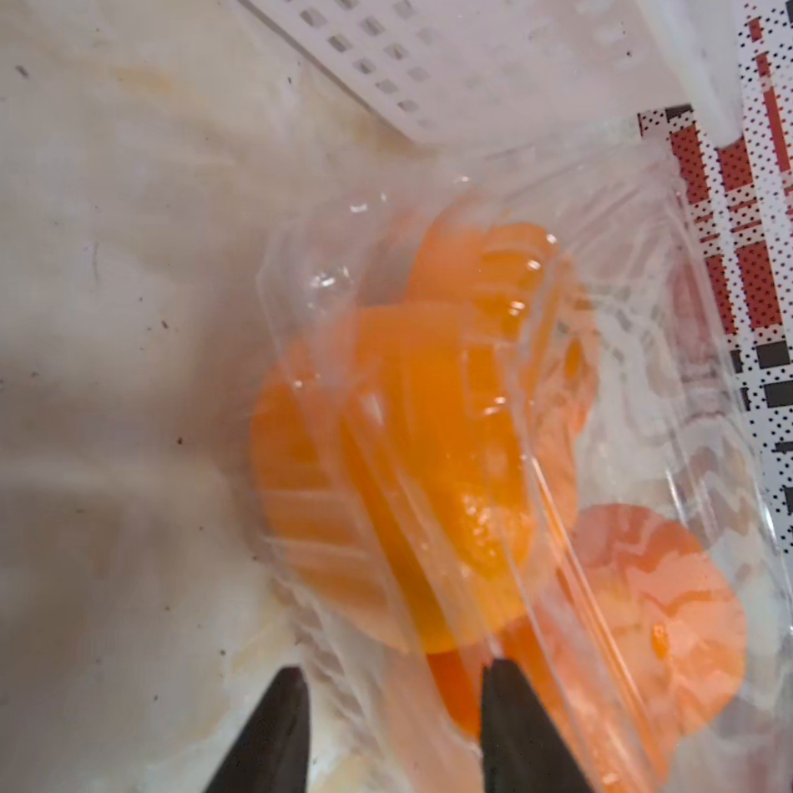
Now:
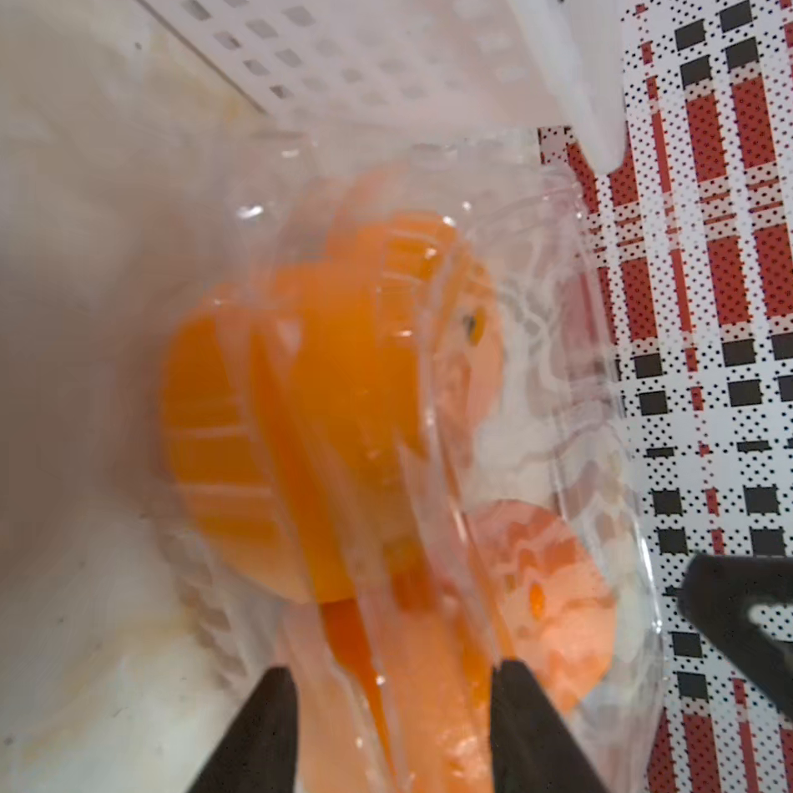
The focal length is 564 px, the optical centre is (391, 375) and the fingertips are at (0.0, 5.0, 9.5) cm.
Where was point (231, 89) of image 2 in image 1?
[363, 109]
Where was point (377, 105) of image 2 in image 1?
[495, 105]
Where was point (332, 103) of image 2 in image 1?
[453, 110]
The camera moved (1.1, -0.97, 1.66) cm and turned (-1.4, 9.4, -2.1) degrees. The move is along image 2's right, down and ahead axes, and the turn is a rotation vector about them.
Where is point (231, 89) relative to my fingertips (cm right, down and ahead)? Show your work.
Same point in image 1: (363, 109)
Lens distortion: small
With the camera's turn undone = (363, 109) rotated by (1.4, -9.4, 2.1) degrees = (278, 84)
Disparity in x = 278 − 231 = 47 px
Pixels from centre = 278 − 391 = -113 px
Depth = (focal length × move right − pixels from centre × move ahead) / disparity = (564 × 1.1 − (-113) × 1.66) / 47 = (620.4 − (-187.58)) / 47 = 807.98 / 47 = 17.2 cm
Right of the camera ≈ -4.9 cm
Down from the camera ≈ -8.2 cm
Offset = (right, down, depth) − fingertips = (-4.9, -8.2, 17.2) − (0.0, 5.0, 9.5) = (-4.9, -13.2, 7.7) cm
Is that point where the fingertips would close? no
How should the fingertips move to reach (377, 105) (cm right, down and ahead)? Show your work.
Same point in image 1: (495, 105)
Lens distortion: small
With the camera's turn undone = (495, 105) rotated by (1.4, -9.4, 2.1) degrees = (412, 95)
Disparity in x = 412 − 377 = 35 px
Pixels from centre = 412 − 391 = 21 px
Depth = (focal length × move right − pixels from centre × move ahead) / disparity = (564 × 1.1 − 21 × 1.66) / 35 = (620.4 − 34.86) / 35 = 585.54 / 35 = 16.7 cm
Right of the camera ≈ -0.4 cm
Down from the camera ≈ -7.5 cm
Offset = (right, down, depth) − fingertips = (-0.4, -7.5, 16.7) − (0.0, 5.0, 9.5) = (-0.4, -12.5, 7.2) cm
Is that point where the fingertips would close? no
